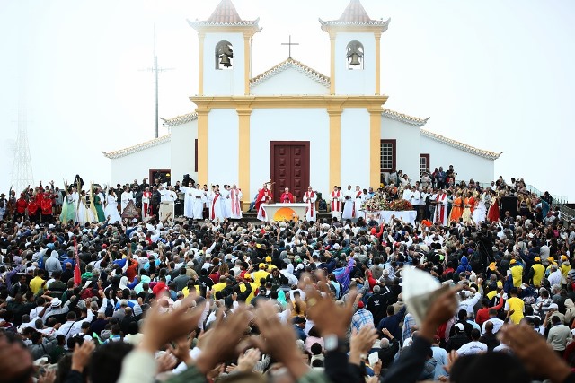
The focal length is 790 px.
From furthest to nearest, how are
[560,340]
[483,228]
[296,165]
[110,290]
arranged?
[296,165], [483,228], [110,290], [560,340]

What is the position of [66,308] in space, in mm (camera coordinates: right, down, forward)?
(-3515, 1854, 12484)

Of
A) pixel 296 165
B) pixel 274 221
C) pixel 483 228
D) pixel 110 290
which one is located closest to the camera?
pixel 110 290

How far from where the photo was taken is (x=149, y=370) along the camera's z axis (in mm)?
3264

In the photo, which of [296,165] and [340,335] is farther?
[296,165]

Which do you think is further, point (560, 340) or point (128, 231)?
point (128, 231)

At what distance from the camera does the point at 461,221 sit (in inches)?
1091

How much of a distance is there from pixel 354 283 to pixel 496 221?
14444 mm

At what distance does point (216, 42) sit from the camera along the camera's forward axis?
1361 inches

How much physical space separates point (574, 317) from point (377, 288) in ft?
10.3

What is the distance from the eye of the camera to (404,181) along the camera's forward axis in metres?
34.1

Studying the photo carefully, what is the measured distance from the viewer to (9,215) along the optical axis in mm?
30469

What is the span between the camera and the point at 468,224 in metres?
25.4

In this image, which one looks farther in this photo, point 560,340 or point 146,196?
point 146,196

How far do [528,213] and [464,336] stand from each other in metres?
19.0

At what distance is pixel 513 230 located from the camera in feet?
77.3

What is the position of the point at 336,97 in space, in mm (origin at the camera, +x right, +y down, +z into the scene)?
(2117, -4078, 34000)

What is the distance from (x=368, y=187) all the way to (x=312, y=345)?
2485 centimetres

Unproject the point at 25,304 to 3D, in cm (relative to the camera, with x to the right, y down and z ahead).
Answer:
(-415, 179, 1245)

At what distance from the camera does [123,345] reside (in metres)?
4.01

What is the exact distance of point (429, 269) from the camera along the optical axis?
15547 millimetres

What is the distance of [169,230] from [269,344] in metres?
19.9

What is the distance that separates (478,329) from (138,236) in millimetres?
12363
